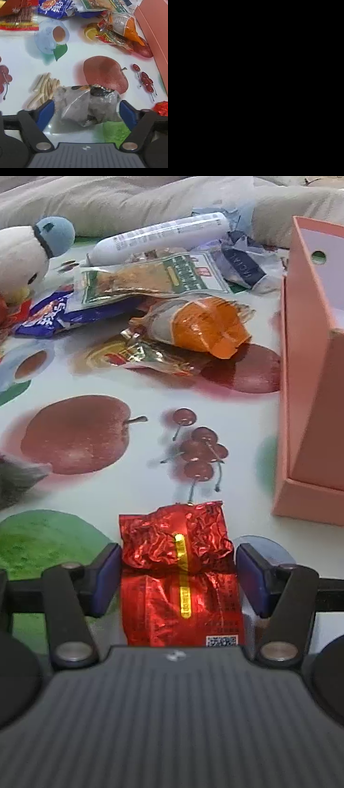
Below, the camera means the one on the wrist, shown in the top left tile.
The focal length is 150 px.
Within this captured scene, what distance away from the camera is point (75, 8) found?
28.0cm

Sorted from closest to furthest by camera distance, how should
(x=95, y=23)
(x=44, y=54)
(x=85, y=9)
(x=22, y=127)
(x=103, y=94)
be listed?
(x=22, y=127), (x=103, y=94), (x=44, y=54), (x=85, y=9), (x=95, y=23)

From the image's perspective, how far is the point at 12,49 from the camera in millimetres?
216

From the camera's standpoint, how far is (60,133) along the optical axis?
0.557 feet

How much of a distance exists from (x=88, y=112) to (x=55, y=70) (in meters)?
0.101

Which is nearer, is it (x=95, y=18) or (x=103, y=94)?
(x=103, y=94)

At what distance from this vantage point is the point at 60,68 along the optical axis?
228 mm

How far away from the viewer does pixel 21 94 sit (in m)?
0.180

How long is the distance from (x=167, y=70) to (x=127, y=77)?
0.345ft

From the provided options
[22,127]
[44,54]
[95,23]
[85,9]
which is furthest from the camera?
[95,23]

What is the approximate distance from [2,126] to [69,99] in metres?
0.083

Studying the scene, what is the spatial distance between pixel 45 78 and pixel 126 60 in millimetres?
169

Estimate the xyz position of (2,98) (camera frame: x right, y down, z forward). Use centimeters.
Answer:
(-10.3, 2.0, 16.6)

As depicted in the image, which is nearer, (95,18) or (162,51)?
(162,51)

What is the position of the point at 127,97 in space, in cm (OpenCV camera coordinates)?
(7.2, 2.3, 23.8)

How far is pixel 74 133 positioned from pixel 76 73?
0.099 metres

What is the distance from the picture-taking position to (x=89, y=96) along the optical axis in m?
0.150

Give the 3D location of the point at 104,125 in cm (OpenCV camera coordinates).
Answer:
(2.6, 5.6, 19.1)

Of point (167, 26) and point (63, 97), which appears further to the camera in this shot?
point (167, 26)

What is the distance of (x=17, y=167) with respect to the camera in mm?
47

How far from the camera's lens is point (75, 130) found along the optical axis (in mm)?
178

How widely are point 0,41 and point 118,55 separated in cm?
23.1

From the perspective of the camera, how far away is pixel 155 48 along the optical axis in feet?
1.085
